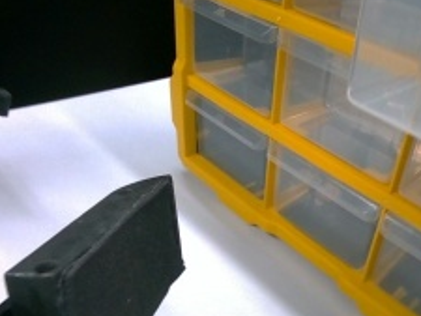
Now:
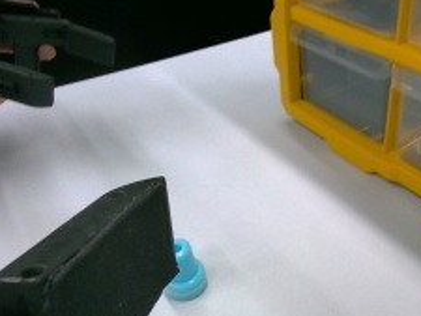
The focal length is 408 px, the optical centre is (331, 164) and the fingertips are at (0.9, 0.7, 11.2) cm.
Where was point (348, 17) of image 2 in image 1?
[235, 94]
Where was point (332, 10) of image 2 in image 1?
[222, 85]
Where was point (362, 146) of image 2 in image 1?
[245, 202]
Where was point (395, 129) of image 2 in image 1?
[272, 190]
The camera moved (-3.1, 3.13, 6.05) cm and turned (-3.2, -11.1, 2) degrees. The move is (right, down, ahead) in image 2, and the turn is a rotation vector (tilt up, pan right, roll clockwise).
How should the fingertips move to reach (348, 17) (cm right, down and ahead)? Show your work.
Match in image 1: (235, 94)
Lens distortion: small
Without the rotation = (235, 94) rotated by (3.2, 11.1, -2) degrees = (312, 74)
Parallax in y = 74 - 17 = 57 px
Pixels from centre = 74 - 164 = -90 px
Depth = (focal length * move down - pixels from centre * move ahead) / parallax = (408 * 3.13 - (-90) * 6.05) / 57 = (1277.04 - (-544.5)) / 57 = 1821.54 / 57 = 32.0 cm
Right of the camera = (x - centre x) * depth / focal length = (348 - 331) * 32.0 / 408 = 1.3 cm
Down from the camera = (y - centre y) * depth / focal length = (17 - 164) * 32.0 / 408 = -11.5 cm
Offset = (right, down, depth) - fingertips = (1.3, -11.5, 32.0) - (0.9, 0.7, 11.2) = (0.4, -12.2, 20.8) cm
Between the fingers? no
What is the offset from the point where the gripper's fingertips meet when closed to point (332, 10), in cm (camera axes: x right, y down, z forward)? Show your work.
Match in image 1: (222, 85)
Lens distortion: small
Without the rotation = (222, 85) rotated by (3.2, 11.1, -2) degrees = (300, 66)
Parallax in y = 66 - 10 = 56 px
Pixels from centre = 66 - 164 = -98 px
Depth = (focal length * move down - pixels from centre * move ahead) / parallax = (408 * 3.13 - (-98) * 6.05) / 56 = (1277.04 - (-592.9)) / 56 = 1869.94 / 56 = 33.4 cm
Right of the camera = (x - centre x) * depth / focal length = (332 - 331) * 33.4 / 408 = 0.1 cm
Down from the camera = (y - centre y) * depth / focal length = (10 - 164) * 33.4 / 408 = -12.6 cm
Offset = (right, down, depth) - fingertips = (0.1, -12.6, 33.4) - (0.9, 0.7, 11.2) = (-0.8, -13.3, 22.2) cm
Between the fingers? no
